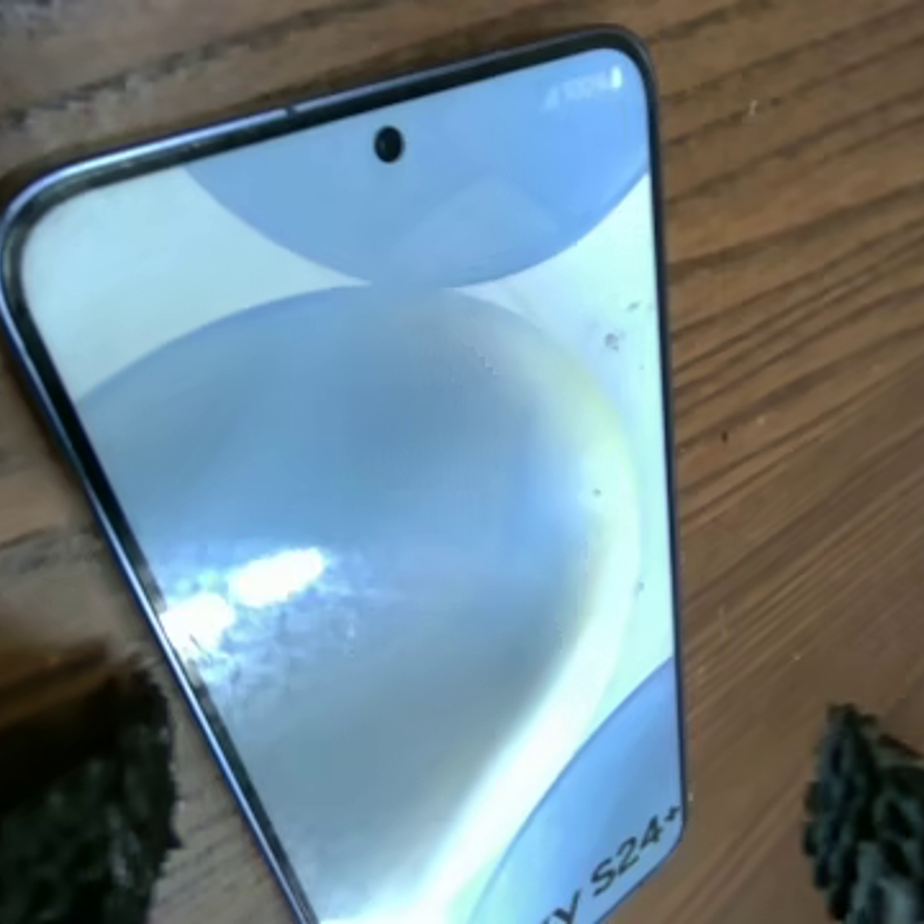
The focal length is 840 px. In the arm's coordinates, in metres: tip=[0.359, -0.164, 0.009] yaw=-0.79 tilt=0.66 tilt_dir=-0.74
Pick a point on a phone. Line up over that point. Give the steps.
Phone: pixel (327, 296)
Going straight down, the gripper lands at: (404, 676)
Error right in the image ≈ -0.007 m
Error up in the image ≈ 0.051 m
Image right, in the arm's axes = (cos(yaw), sin(yaw)) = (cos(-0.79), sin(-0.79)) = (0.704, -0.710)
Image up, in the arm's axes = (-sin(yaw), cos(yaw)) = (0.710, 0.704)
Move = error right × image right + error up × image up = -0.007 × (0.704, -0.710) + 0.051 × (0.710, 0.704) = (0.031, 0.041) m
New position = tip + move = (0.359, -0.164) + (0.031, 0.041) = (0.390, -0.123) m
Length of the move = √(0.031² + 0.041²) = 0.051 m
Lined up to begin with (within 0.02 m)? 0.051 ≥ 0.02, so no
